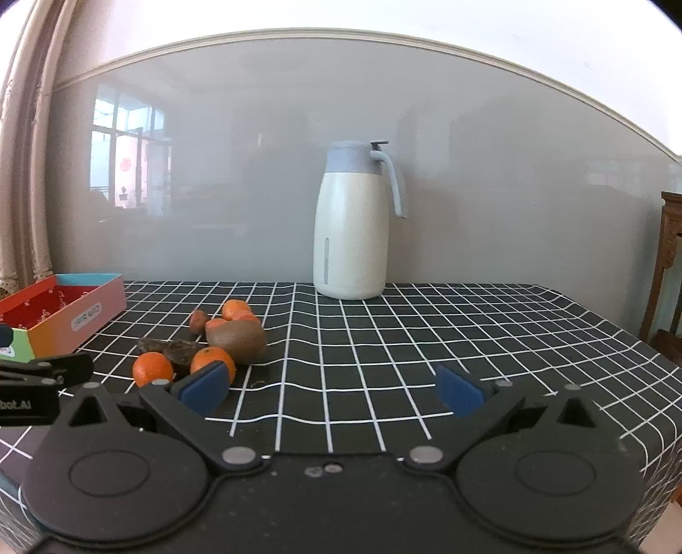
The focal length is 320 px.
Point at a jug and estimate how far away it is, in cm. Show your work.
Location: (351, 216)
Endpoints: (354, 299), (366, 142)
Size in the image = √((366 - 354)² + (299 - 142)²) = 157 px
Physical size ≈ 25.3 cm
Distance = focal length × physical size / size in the image = 320 × 25.3 / 157 = 51.6 cm
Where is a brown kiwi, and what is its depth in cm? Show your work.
Location: (242, 339)
Endpoints: (234, 320), (239, 364)
Size in the image = √((239 - 234)² + (364 - 320)²) = 44 px
Physical size ≈ 4.5 cm
Distance = focal length × physical size / size in the image = 320 × 4.5 / 44 = 32.7 cm
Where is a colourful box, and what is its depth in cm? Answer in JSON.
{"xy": [65, 314], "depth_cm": 26.8}
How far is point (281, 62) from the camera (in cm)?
51.2
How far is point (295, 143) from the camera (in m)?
0.560
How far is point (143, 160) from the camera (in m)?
0.543
